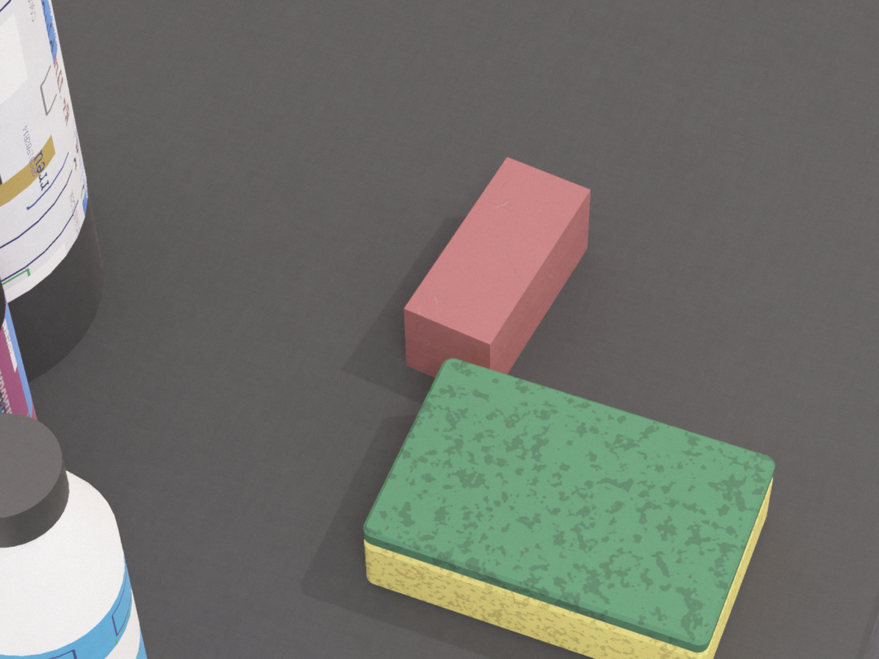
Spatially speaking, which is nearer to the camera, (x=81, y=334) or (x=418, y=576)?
(x=418, y=576)

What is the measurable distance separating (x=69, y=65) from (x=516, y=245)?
18.1 centimetres

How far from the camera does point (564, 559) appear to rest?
670 mm

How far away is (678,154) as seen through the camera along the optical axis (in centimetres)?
79.4

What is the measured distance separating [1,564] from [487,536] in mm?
147

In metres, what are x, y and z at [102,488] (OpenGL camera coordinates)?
(-0.098, -0.046, -0.719)

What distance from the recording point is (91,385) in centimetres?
74.2

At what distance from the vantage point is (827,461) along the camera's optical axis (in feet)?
2.366

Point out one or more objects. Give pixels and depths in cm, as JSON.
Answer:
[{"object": "block", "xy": [499, 272], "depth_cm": 72.9}]

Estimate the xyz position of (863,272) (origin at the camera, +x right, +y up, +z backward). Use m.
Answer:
(0.132, 0.018, -0.763)

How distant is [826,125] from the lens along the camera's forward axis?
0.800 metres

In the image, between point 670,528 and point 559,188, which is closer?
point 670,528

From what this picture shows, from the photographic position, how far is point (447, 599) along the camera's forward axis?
68.7cm

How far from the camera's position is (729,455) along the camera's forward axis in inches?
27.14

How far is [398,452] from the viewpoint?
0.693 m

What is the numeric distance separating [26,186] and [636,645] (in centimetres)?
21.1

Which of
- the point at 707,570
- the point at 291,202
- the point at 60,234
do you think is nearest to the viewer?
the point at 707,570

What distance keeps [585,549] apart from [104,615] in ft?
0.452
